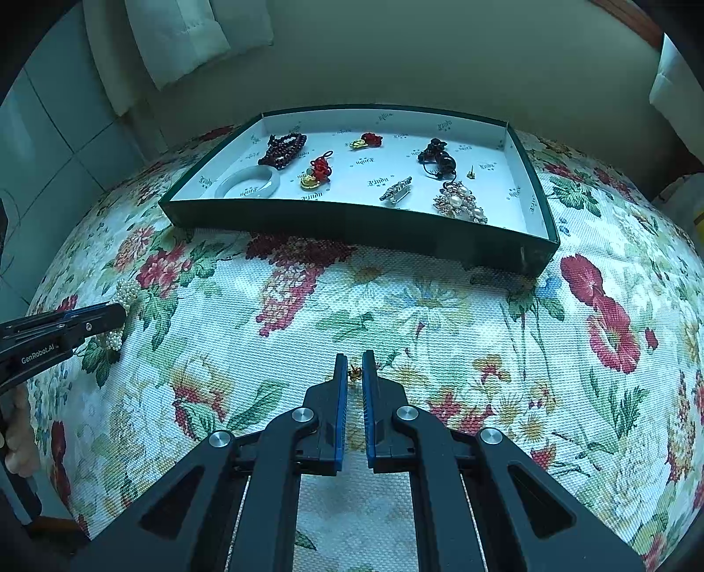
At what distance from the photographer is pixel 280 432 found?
0.226ft

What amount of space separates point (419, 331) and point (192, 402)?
140 millimetres

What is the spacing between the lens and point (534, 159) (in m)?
0.279

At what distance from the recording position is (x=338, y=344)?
0.475 feet

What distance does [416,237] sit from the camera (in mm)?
162

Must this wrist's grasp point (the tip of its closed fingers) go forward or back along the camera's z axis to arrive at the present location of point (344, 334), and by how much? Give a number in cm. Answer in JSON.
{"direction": "forward", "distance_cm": 1.9}

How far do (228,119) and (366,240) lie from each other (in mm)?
570

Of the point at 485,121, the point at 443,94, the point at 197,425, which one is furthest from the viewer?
the point at 443,94

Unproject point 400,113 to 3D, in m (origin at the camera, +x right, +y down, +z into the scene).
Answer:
(0.054, -0.216, 0.267)

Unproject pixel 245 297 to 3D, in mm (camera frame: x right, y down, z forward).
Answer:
(-72, 2, 169)

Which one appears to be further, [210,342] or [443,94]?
[443,94]

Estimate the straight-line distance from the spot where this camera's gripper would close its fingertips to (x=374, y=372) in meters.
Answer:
0.026

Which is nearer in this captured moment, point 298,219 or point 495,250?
point 495,250

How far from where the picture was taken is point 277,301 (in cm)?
16.4

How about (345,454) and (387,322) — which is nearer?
(345,454)

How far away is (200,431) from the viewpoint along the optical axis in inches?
4.73

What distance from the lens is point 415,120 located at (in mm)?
268

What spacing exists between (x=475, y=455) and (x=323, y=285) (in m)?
0.129

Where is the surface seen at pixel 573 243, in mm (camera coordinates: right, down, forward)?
(183, -43, 168)

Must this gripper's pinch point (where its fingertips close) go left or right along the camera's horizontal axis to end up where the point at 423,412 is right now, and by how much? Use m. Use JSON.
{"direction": "right", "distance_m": 0.020}

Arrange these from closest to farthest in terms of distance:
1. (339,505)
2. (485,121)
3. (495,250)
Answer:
1. (339,505)
2. (495,250)
3. (485,121)

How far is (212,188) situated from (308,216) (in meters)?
0.172

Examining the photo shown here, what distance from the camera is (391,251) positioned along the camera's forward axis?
178mm

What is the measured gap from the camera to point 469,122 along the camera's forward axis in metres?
0.247

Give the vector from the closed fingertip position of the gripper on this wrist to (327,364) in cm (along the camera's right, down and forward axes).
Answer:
(-1.6, 0.1, 1.0)

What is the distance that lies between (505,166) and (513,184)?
36 millimetres

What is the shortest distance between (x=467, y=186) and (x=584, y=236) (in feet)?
0.395
